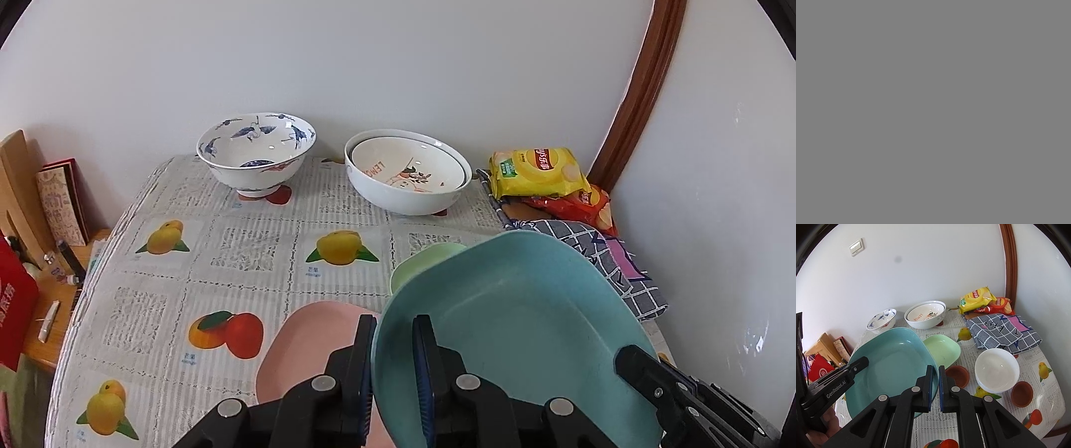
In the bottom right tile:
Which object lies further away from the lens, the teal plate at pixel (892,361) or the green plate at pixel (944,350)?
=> The green plate.
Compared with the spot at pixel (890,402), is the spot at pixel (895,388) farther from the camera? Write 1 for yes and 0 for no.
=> 1
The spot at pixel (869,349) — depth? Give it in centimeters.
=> 16.0cm.
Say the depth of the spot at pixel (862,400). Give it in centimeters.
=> 11.1cm.
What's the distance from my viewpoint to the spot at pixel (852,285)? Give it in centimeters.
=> 42.2cm.
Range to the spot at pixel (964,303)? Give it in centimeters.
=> 45.1cm.
